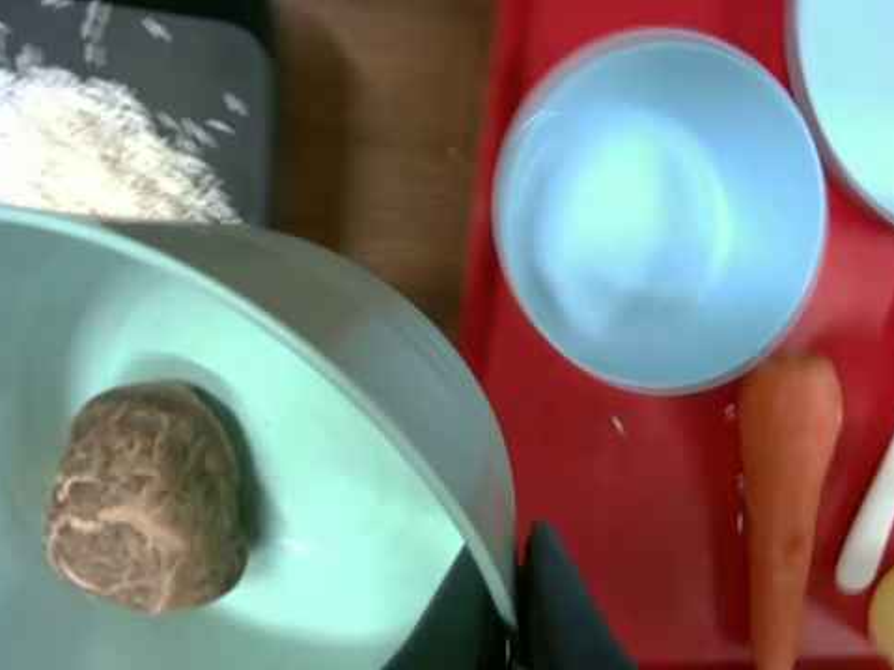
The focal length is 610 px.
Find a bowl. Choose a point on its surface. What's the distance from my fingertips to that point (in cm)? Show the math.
Where the fingertips would meet: pixel (513, 550), depth ≈ 9.5 cm
Bowl: pixel (661, 191), depth ≈ 24.8 cm
Forward = object depth − fingertip depth = 24.8 − 9.5 = 15.3 cm
Right of the fingertips ≈ 5.9 cm
Down from the fingertips ≈ -9.3 cm
Straight-line distance = √(forward² + right² + down²) = √(15.3² + 5.9² + (-9.3)²) = 18.9 cm
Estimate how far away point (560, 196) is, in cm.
24.0
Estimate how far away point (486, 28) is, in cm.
23.2
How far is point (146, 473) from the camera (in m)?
0.11
